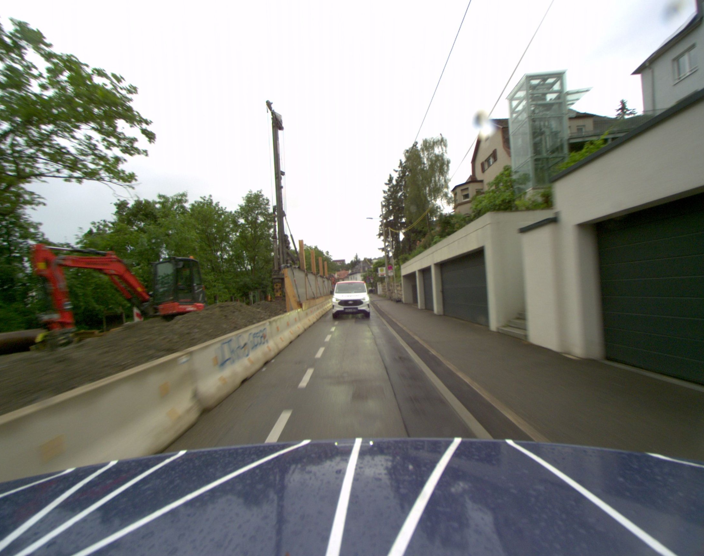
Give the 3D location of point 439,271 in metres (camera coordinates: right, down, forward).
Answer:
(3.92, -0.26, 13.05)

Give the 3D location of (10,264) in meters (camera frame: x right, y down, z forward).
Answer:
(-15.22, -0.55, 13.54)

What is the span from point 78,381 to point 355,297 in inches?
469

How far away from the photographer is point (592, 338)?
15.1 ft

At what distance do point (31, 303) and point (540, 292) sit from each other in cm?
1967

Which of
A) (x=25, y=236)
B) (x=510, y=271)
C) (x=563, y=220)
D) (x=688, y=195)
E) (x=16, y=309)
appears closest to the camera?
(x=688, y=195)

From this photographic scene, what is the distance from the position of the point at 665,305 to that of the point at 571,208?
193cm

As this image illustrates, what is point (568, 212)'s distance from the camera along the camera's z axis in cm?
486

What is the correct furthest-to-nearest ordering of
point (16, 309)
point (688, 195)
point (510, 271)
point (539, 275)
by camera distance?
point (16, 309) > point (510, 271) > point (539, 275) > point (688, 195)

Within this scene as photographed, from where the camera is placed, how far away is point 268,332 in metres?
7.21

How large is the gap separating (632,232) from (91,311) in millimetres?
18049

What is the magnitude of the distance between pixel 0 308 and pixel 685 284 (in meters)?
18.0

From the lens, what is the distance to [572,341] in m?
4.79

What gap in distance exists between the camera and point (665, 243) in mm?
3645

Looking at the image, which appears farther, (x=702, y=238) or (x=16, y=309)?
(x=16, y=309)

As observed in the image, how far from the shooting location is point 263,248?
36911 mm

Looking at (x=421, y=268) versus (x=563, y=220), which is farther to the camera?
(x=421, y=268)

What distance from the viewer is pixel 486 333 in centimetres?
839

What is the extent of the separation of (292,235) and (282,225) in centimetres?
158

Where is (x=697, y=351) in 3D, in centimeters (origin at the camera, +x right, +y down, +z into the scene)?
(407, 87, 331)

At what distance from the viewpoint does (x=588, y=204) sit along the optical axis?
4.44 meters

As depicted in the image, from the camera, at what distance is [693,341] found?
3.31 metres
